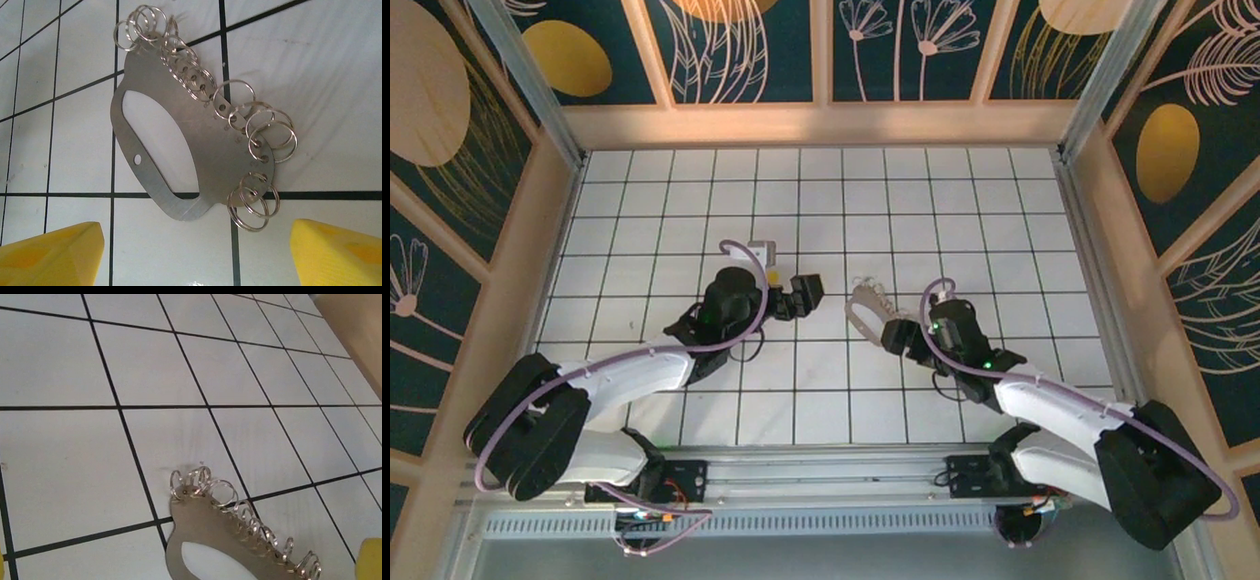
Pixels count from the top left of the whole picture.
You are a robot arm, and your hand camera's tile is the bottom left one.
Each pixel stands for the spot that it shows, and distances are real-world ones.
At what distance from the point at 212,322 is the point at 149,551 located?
0.309 meters

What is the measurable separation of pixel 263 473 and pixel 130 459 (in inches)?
5.48

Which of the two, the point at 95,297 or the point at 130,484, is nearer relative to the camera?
the point at 130,484

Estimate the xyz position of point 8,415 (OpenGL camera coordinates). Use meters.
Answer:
(-0.126, 0.015, -0.242)

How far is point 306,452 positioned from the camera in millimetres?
415

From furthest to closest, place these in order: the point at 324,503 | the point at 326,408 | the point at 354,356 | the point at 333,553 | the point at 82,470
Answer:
1. the point at 354,356
2. the point at 326,408
3. the point at 324,503
4. the point at 333,553
5. the point at 82,470

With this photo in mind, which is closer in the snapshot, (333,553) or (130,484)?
(130,484)

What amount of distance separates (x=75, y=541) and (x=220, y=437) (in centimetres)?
17.2

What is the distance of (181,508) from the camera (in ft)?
0.916

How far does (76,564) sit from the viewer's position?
21.8 centimetres

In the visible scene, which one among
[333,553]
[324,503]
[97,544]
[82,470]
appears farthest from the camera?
[324,503]

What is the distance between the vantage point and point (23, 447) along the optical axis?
0.236 metres

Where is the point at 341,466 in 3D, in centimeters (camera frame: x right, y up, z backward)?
(17.9, -3.5, -43.9)

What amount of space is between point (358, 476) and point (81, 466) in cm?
34.3

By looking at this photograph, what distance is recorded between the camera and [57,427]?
0.848 ft

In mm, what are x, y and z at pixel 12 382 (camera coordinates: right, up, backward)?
(-131, 40, -256)

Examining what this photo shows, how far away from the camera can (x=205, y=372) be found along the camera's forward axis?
389 mm

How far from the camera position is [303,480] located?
38.5 cm

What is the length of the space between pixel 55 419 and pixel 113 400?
56 millimetres

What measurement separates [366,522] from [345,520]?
0.119 ft

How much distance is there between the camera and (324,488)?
15.66 inches

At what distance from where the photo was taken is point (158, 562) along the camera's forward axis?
0.815ft
